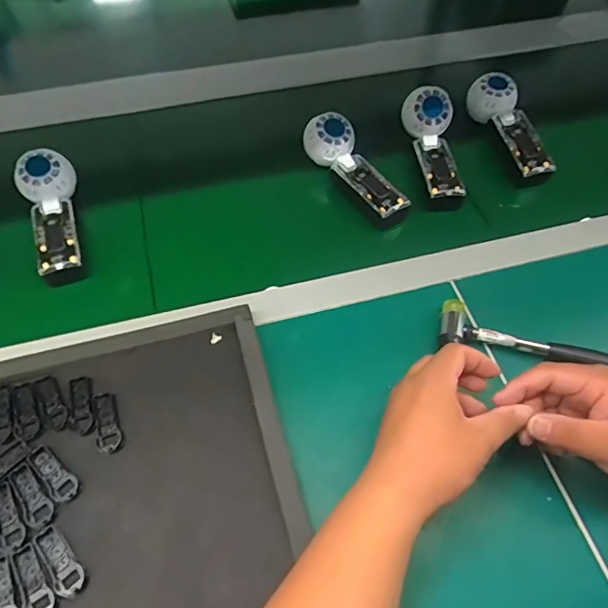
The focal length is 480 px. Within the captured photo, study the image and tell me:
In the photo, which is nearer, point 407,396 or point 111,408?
point 407,396

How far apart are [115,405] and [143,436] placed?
41mm

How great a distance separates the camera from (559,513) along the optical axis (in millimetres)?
411

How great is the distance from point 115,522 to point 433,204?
18.80 inches

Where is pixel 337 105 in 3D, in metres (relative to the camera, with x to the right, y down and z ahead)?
(0.061, -0.358, 0.871)

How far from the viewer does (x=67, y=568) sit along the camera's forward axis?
368 millimetres

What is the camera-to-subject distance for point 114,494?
15.69 inches

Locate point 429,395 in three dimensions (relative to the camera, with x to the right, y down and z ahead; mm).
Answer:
(94, 68, 362)

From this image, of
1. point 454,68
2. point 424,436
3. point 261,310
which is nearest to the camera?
point 424,436

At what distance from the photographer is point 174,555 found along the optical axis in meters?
0.37

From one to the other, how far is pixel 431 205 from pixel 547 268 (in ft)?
0.50

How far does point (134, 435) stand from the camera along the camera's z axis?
16.86 inches

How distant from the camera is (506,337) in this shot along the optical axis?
475 mm

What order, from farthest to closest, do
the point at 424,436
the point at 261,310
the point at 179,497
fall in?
1. the point at 261,310
2. the point at 179,497
3. the point at 424,436

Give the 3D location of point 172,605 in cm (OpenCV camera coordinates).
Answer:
(-9.8, 22.4, 36.0)

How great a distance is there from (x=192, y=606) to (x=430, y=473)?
0.667ft

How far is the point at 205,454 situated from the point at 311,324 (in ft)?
0.55

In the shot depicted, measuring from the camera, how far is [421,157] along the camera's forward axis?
62.1cm

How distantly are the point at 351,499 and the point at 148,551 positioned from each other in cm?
17.0

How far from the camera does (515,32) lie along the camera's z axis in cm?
82.4

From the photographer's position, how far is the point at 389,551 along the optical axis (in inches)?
12.18

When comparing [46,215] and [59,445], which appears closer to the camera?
[59,445]
